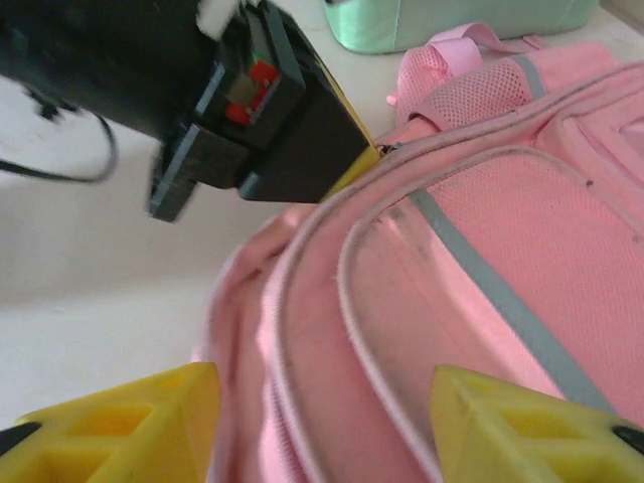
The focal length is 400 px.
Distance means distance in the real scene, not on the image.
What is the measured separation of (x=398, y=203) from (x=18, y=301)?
0.256m

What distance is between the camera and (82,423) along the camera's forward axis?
0.218 ft

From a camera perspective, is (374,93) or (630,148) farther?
(374,93)

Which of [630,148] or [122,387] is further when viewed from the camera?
[630,148]

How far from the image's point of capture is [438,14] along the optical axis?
0.328m

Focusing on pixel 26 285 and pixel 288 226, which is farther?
pixel 26 285

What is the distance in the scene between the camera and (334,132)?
15.3cm

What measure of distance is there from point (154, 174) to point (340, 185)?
0.257ft

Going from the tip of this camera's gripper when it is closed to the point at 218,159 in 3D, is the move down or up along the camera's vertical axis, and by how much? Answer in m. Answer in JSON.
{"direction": "up", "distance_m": 0.059}

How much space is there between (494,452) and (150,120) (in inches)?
5.27

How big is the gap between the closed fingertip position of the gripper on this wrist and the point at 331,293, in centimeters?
7.6

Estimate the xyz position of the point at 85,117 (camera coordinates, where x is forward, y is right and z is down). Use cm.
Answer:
(33.6, -20.1, -10.7)

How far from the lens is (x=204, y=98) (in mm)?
112

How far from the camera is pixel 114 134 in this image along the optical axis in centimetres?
32.6

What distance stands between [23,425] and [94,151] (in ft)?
1.000

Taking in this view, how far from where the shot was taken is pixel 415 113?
274mm

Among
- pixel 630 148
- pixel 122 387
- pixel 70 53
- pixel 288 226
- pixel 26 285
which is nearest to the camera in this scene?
pixel 122 387

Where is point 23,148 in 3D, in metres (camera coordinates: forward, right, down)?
(0.321, -0.243, -0.076)

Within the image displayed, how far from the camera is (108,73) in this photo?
11.8cm

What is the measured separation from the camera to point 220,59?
108mm

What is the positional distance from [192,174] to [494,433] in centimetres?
10.7

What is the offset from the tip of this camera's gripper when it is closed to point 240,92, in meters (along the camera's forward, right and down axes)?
(0.019, -0.024, -0.076)

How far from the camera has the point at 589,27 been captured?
37.9cm

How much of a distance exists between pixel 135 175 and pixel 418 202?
0.747 ft

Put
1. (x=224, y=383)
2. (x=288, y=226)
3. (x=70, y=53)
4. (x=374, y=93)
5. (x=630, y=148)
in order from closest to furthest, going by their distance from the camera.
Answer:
1. (x=70, y=53)
2. (x=224, y=383)
3. (x=288, y=226)
4. (x=630, y=148)
5. (x=374, y=93)

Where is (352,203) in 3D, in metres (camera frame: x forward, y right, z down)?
(0.182, 0.015, -0.017)

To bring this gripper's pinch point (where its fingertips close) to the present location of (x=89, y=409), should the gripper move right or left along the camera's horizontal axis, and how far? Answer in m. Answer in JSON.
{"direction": "left", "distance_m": 0.042}
